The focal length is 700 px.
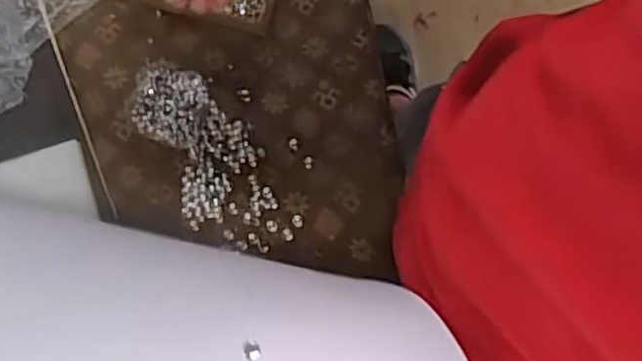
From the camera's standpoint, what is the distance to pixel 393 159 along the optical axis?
2.076 feet

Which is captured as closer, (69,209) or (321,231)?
(69,209)

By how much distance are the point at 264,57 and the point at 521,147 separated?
1.052 feet

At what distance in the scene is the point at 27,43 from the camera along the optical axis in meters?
0.604

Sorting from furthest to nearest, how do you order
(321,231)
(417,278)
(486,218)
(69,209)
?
(321,231), (69,209), (417,278), (486,218)

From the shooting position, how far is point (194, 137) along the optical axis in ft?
2.018

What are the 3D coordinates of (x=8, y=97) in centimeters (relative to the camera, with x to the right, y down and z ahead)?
(-26.9, -7.1, 58.1)

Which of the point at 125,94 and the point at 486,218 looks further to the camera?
the point at 125,94

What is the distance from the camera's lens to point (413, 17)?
143.5cm

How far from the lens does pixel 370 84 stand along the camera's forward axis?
64.1 centimetres

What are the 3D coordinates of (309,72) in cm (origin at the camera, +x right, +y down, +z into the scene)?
(-1.2, -10.0, 63.9)

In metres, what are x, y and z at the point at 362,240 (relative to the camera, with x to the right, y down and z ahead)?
(0.034, 0.050, 0.618)

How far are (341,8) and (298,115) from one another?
0.355 ft

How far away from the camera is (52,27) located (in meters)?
0.622

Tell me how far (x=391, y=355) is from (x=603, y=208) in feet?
0.498

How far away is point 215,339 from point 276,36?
0.318 m

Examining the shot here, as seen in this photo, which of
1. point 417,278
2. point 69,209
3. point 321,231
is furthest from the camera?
point 321,231

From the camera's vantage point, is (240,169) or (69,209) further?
(240,169)

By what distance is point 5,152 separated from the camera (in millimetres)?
598

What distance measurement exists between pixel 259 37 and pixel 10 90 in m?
0.225

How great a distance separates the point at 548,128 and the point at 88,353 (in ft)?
0.910

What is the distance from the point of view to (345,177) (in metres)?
0.627

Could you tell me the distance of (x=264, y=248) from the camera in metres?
0.617
